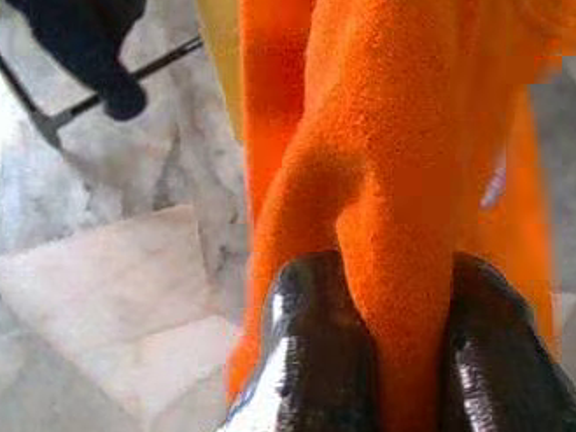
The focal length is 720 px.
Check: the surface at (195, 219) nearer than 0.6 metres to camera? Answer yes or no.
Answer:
No
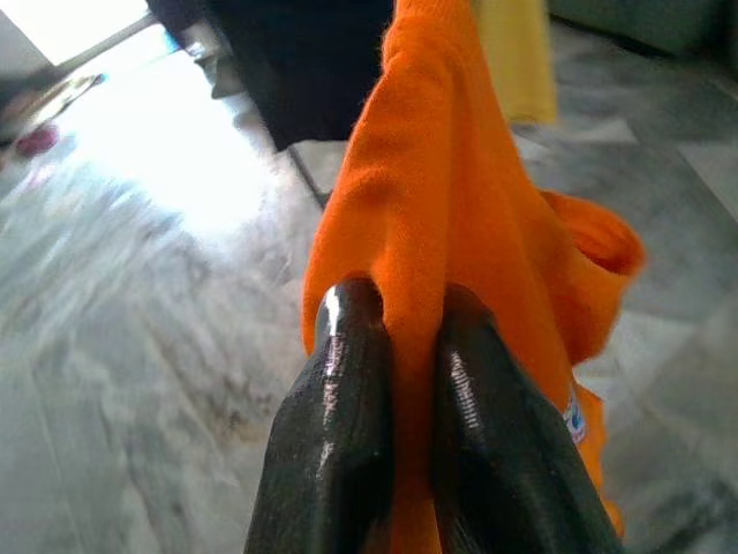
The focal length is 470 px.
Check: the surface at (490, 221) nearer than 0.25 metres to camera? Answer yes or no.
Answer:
Yes
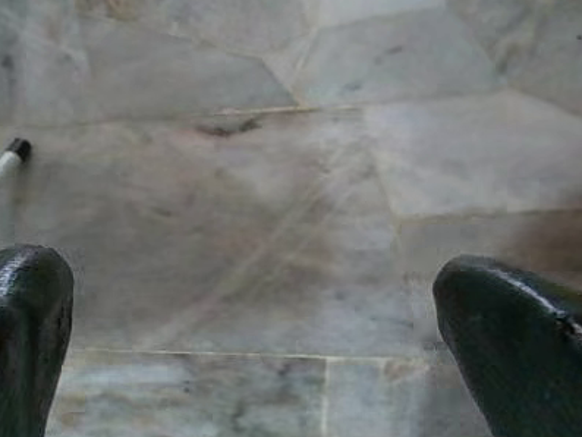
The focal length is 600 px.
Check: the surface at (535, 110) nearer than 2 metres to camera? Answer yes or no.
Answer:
Yes
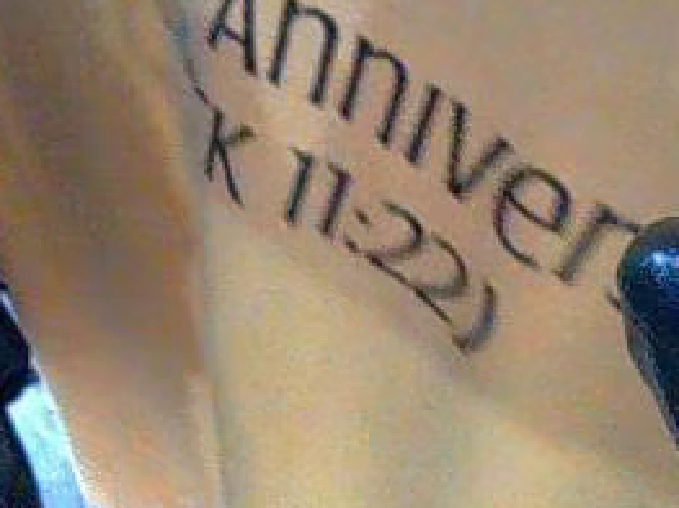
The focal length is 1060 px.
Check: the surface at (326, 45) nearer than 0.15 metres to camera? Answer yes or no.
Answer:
No
